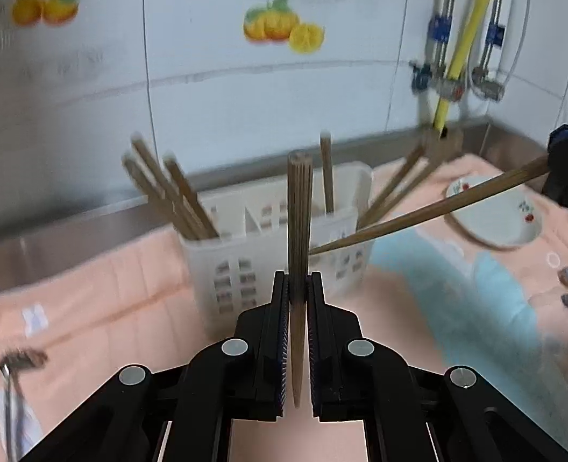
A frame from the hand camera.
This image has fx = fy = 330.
Give me the range from the camera to the surface at (55, 135). -> Approx. 255 mm.
Give me the range from the camera to the surface at (374, 76). -> Approx. 398 mm.
Give me the range from the camera to the surface at (380, 155). -> Approx. 463 mm.
Give me the range from the camera to the surface at (276, 212). -> Approx. 327 mm.
Give me the range from the camera to the surface at (107, 129). -> Approx. 282 mm.
Give me the range from the camera to the surface at (489, 225). -> Approx. 476 mm.
